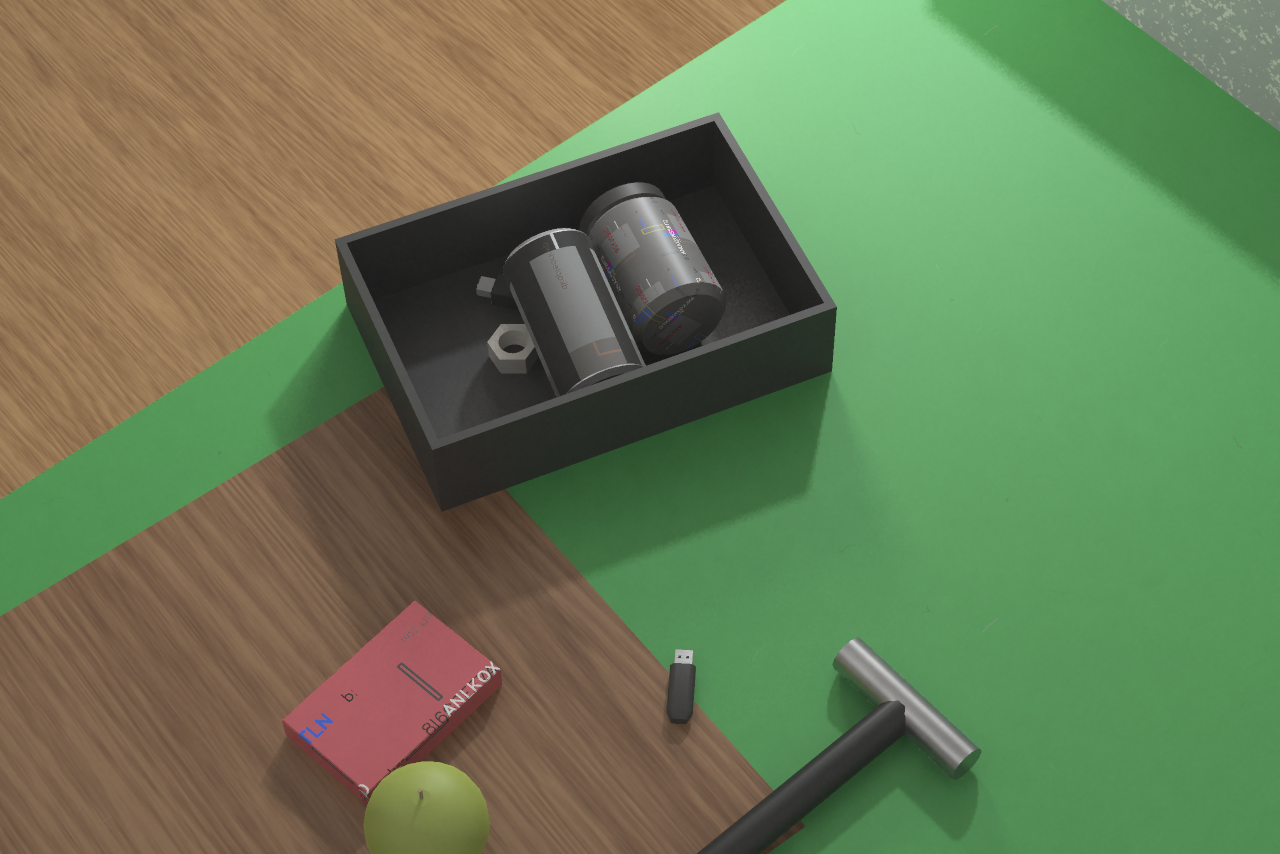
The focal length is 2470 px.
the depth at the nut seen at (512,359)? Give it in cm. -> 176
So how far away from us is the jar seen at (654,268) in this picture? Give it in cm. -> 174
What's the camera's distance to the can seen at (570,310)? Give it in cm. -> 172
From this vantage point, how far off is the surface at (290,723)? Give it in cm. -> 159
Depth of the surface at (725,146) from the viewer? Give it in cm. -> 181
